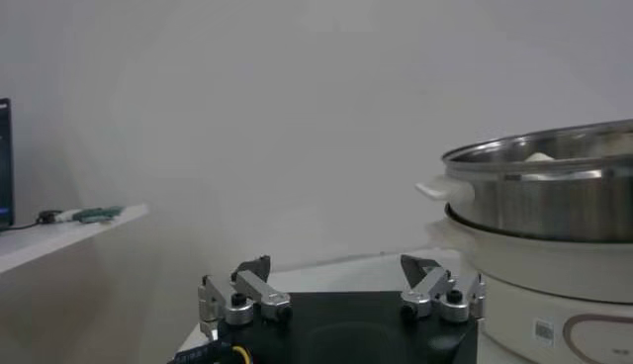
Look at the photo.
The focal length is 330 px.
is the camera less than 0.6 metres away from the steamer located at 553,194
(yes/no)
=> Yes.
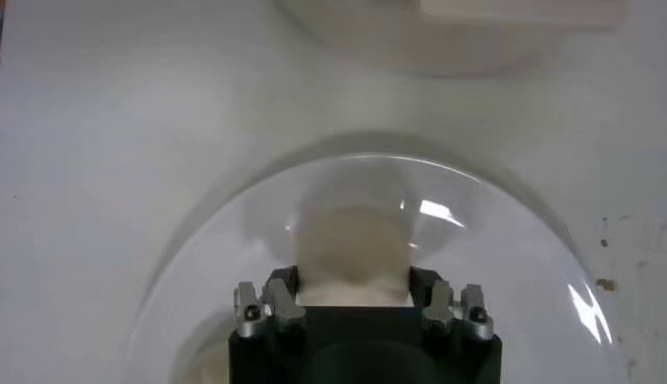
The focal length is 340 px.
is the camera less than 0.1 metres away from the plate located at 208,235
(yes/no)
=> No.
